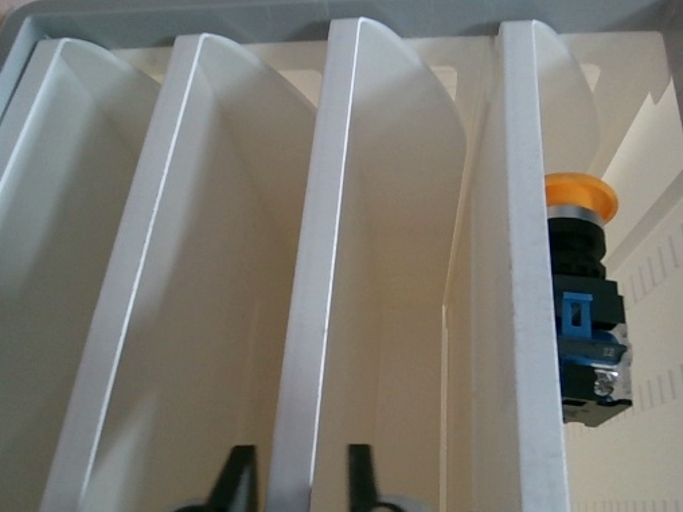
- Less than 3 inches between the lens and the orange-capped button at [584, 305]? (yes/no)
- no
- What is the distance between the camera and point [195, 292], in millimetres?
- Depth: 219 millimetres.
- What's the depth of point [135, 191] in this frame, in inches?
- Estimated at 7.4 inches.
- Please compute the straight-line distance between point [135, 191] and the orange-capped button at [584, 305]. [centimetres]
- Somewhere around 15.5 centimetres.
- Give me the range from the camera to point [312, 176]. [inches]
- Its depth is about 7.0 inches.
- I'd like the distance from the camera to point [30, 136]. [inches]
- I'd say 8.3 inches.
